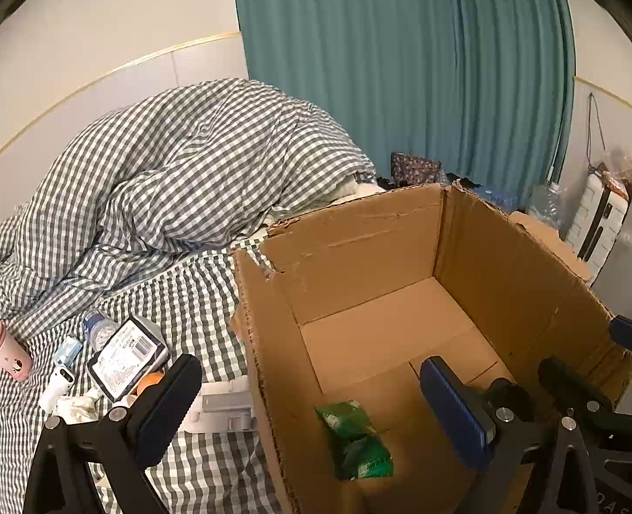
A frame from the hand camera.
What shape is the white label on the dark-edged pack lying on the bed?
Roughly rectangular

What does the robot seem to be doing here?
It seems to be moving items between the bed and a cardboard box.

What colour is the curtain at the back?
The curtain is teal, a blue-green colour.

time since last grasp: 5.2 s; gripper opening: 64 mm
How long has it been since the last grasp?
5.2 s

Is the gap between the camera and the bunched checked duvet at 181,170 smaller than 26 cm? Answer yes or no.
no

